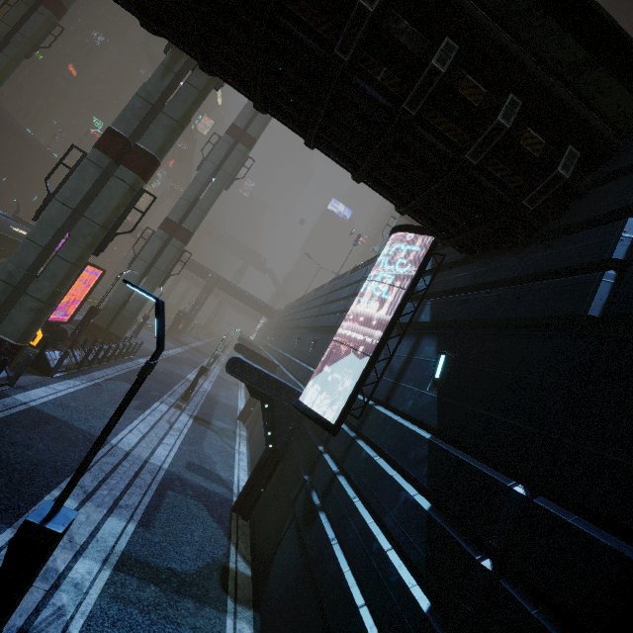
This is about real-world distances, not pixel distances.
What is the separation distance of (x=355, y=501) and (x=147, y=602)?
4.84 m

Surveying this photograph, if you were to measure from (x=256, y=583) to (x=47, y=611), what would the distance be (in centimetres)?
505

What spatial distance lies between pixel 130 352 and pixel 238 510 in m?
16.2

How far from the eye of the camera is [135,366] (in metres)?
21.9

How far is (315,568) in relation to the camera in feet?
21.4

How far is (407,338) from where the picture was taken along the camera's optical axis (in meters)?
8.83

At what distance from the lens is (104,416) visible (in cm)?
1297

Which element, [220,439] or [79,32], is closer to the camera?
[220,439]

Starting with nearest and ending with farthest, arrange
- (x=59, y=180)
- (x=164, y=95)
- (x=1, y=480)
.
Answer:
(x=1, y=480) → (x=164, y=95) → (x=59, y=180)

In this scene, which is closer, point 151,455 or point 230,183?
point 151,455

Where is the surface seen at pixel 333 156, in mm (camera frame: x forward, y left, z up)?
(7039, -385, 3553)

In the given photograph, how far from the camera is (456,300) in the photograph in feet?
24.0

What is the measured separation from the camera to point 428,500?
5.12 metres

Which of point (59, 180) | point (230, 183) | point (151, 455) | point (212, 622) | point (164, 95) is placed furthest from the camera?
point (59, 180)

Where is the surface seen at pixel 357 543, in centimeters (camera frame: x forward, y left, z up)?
(580, -75, -416)

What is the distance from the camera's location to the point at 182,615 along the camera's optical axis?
6.77m

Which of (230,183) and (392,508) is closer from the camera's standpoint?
(392,508)

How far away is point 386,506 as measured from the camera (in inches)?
223

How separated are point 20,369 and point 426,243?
1503 cm

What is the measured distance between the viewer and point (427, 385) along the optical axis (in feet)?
22.6

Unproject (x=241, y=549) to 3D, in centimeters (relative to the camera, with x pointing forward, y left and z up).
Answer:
(986, 233, -726)

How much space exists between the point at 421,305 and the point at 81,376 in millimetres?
16241

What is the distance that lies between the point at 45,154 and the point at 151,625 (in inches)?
2340
